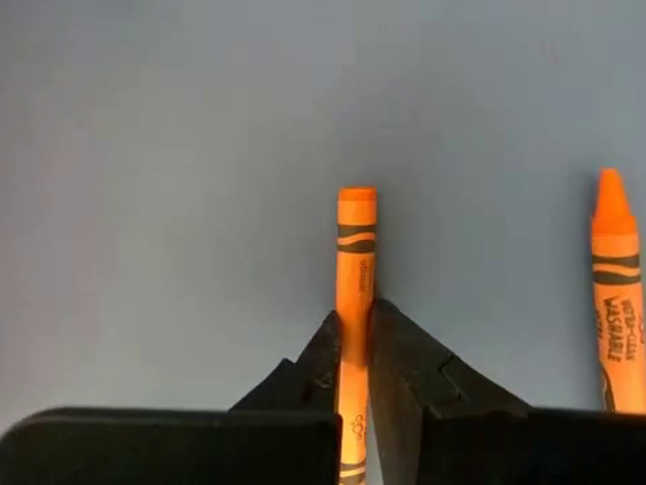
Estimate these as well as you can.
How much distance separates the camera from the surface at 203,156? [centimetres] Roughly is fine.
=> Roughly 10 cm from the viewpoint.
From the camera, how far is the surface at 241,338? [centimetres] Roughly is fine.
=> Depth: 11 cm.
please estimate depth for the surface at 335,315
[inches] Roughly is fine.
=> The camera is 4 in from the surface at 335,315.
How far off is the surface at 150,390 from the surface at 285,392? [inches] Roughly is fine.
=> About 3 in.
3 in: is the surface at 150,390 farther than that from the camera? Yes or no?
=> Yes
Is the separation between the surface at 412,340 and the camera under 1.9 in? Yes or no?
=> No
